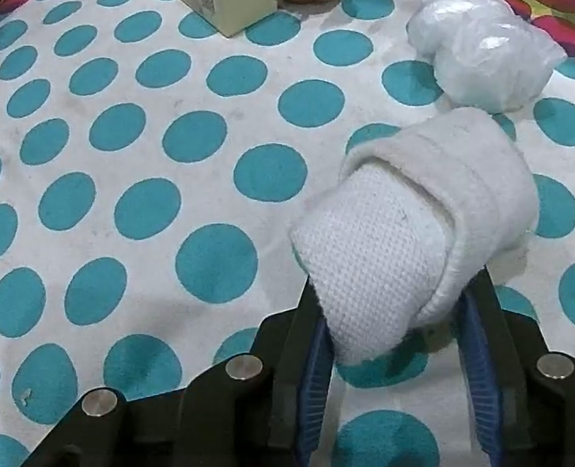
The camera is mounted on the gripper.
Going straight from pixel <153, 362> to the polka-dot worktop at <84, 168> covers eight centimetres.
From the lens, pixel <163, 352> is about thirteen centimetres away.
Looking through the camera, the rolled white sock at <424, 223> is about ten centimetres away.
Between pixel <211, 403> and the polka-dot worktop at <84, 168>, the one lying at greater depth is the polka-dot worktop at <84, 168>.
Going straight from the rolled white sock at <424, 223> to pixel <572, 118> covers eleven centimetres.
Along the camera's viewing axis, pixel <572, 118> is sixteen centimetres out.
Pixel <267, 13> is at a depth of twenty centimetres.
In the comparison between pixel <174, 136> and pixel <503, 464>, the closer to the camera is pixel <503, 464>.
